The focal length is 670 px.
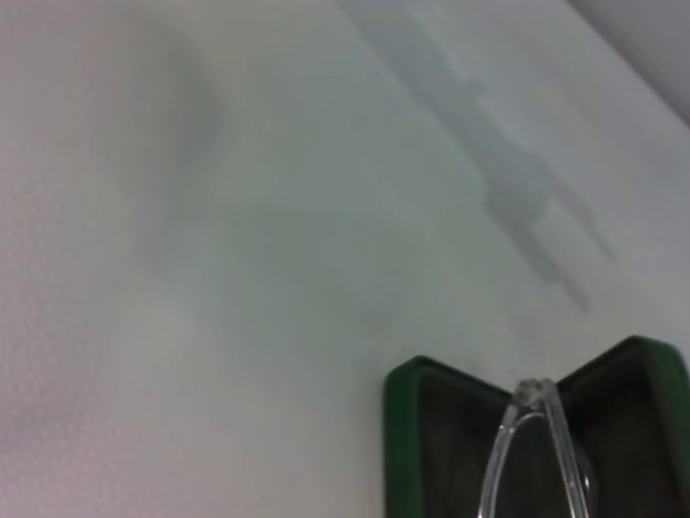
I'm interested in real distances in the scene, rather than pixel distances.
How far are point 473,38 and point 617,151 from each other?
164 millimetres

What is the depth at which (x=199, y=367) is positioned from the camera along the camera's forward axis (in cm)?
21.0

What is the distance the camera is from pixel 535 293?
0.361 metres

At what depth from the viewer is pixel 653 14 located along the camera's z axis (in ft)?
2.165

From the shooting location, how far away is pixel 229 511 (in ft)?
0.639

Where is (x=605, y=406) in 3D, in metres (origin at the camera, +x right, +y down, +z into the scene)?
(0.089, 0.051, 0.231)

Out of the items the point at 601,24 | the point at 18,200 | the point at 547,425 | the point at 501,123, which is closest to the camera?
the point at 18,200

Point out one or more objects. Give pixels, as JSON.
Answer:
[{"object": "green glasses case", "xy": [406, 385]}, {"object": "clear glasses", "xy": [556, 423]}]

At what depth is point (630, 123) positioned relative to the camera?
0.603 metres

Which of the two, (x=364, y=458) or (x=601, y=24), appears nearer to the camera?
(x=364, y=458)

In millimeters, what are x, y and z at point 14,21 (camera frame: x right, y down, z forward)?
(-111, -80, 228)

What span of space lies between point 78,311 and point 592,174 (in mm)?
403

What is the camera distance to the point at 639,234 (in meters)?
0.492

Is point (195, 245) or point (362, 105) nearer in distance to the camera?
point (195, 245)

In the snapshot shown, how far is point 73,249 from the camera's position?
0.660ft

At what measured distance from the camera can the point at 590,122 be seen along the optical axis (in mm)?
542

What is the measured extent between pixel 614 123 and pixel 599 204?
0.138m

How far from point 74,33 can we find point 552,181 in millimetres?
309
